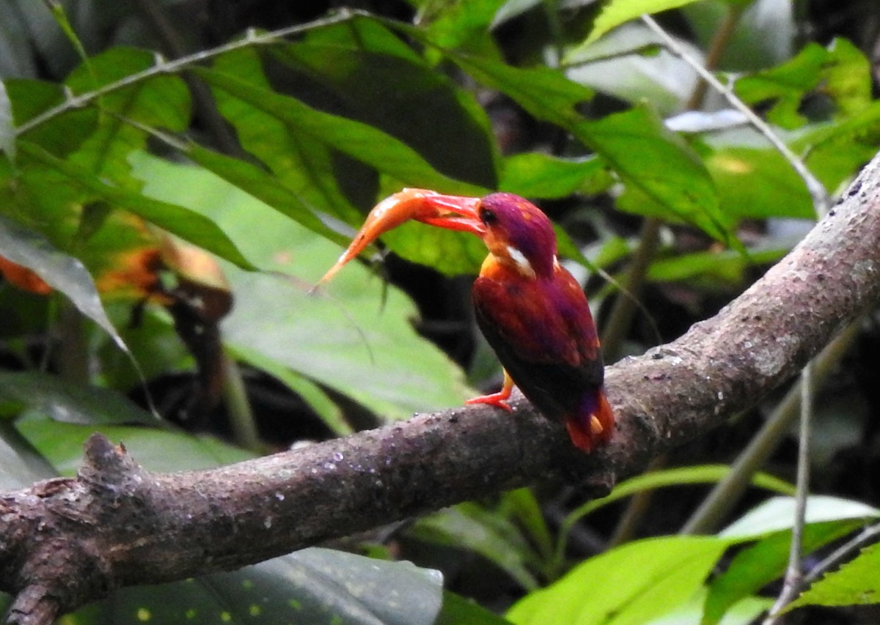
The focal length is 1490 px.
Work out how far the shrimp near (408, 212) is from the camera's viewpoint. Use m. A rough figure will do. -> around 0.54 m
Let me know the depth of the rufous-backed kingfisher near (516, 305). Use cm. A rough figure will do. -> around 52 cm
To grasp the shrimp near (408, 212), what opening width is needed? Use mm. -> around 11 mm
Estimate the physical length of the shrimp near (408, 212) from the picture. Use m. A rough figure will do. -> around 0.07 m
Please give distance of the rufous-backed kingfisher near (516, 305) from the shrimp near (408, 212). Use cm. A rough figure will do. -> around 6 cm
